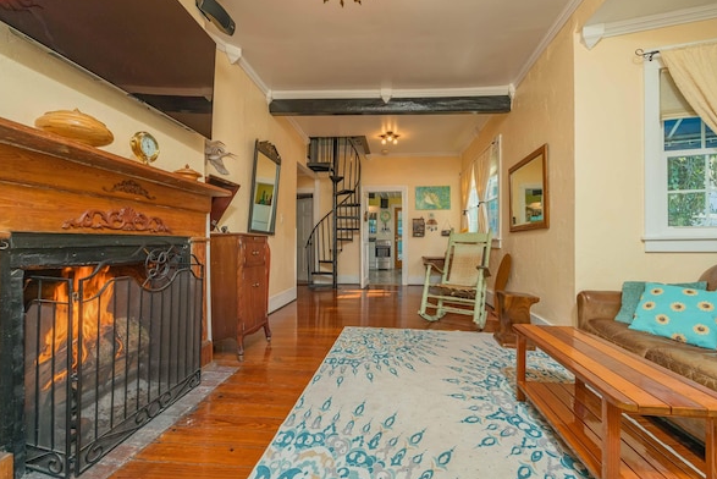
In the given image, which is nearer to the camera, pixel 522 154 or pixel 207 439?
pixel 207 439

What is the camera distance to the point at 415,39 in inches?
102

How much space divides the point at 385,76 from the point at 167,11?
7.15 feet

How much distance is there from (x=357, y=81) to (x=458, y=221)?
3.59 m

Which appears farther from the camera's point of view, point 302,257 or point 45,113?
point 302,257

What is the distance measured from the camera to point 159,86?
1571 millimetres

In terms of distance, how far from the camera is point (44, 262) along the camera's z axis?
1127 mm

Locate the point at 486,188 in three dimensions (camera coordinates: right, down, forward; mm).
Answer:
(1949, -768, 4322)

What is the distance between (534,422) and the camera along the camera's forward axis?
137cm

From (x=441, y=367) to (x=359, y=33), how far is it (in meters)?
2.79

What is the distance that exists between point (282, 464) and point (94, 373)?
938mm

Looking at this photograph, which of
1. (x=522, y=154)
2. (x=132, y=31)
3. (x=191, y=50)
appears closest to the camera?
(x=132, y=31)

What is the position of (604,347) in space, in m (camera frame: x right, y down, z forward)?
(1.10, 0.48, 1.27)

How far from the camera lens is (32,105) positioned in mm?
1136

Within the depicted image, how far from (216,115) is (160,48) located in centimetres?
102

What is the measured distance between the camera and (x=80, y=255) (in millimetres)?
1238

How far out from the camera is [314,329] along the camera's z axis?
2.92 metres

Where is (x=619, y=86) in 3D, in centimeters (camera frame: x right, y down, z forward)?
(196, -115, 208)

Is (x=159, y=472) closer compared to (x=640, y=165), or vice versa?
(x=159, y=472)

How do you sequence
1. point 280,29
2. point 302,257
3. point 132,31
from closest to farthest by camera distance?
point 132,31
point 280,29
point 302,257

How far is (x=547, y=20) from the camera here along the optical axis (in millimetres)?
2333

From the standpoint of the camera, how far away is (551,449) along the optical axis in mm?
1192

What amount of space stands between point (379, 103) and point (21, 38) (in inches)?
118
